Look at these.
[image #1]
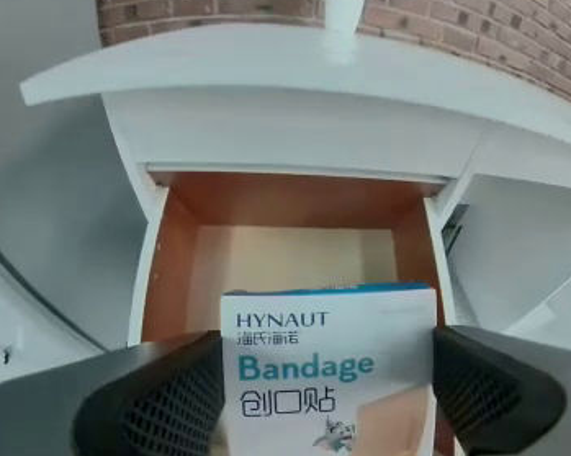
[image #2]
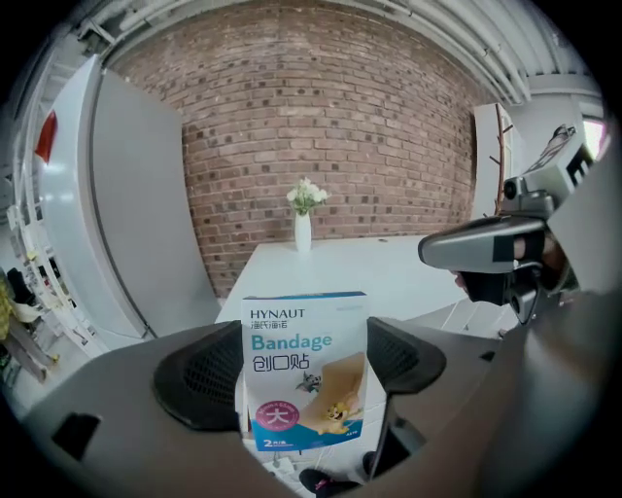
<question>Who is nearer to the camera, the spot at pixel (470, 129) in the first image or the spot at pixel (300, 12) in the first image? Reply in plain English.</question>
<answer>The spot at pixel (470, 129) in the first image, I think.</answer>
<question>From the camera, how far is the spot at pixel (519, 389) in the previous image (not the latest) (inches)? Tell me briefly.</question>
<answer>About 1.3 inches from the camera.</answer>
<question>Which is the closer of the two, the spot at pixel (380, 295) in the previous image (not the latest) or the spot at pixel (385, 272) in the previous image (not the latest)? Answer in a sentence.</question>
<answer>The spot at pixel (380, 295) in the previous image (not the latest) is closer to the camera.</answer>
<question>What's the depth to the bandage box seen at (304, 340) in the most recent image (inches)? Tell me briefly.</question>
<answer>3.2 inches, roughly.</answer>
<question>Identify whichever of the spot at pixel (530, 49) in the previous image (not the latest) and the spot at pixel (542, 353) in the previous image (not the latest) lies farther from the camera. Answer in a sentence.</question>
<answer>That would be the spot at pixel (530, 49) in the previous image (not the latest).</answer>
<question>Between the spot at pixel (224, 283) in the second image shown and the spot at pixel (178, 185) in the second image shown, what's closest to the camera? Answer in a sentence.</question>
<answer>The spot at pixel (178, 185) in the second image shown sits closer.</answer>
